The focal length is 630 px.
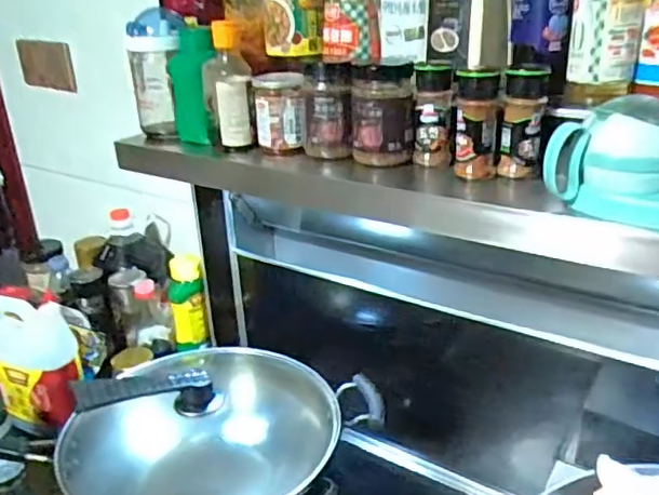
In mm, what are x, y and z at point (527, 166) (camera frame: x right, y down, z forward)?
(193, -78, 614)

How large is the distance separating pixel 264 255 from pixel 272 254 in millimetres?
21

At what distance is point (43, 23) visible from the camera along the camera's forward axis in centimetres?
116.7

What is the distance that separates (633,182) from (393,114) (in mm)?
241

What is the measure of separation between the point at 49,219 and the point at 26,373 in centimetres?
48.0

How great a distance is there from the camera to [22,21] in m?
1.173

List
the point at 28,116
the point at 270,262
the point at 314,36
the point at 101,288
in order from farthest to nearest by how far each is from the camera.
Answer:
the point at 28,116 → the point at 101,288 → the point at 270,262 → the point at 314,36

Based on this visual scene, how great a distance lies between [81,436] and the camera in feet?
2.585

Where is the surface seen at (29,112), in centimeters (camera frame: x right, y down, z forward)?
(-60.1, -27.0, 126.4)

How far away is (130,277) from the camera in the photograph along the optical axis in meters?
1.038

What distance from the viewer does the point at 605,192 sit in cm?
52.7

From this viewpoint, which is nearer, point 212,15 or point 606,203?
point 606,203

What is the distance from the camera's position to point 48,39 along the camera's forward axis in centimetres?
113.7

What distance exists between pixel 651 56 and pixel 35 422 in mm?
919

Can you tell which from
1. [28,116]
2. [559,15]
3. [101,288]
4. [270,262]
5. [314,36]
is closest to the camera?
[559,15]

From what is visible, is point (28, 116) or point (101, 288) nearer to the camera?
point (101, 288)

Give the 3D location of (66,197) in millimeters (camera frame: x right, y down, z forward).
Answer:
(-517, -99, 1238)

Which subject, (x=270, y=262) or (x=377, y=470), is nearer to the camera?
(x=377, y=470)

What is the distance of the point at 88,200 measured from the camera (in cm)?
121.0

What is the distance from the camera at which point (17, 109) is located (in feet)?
4.264

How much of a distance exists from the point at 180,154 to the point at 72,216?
0.508 m

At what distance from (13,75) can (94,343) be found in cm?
59.0

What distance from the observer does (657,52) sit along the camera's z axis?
579 mm
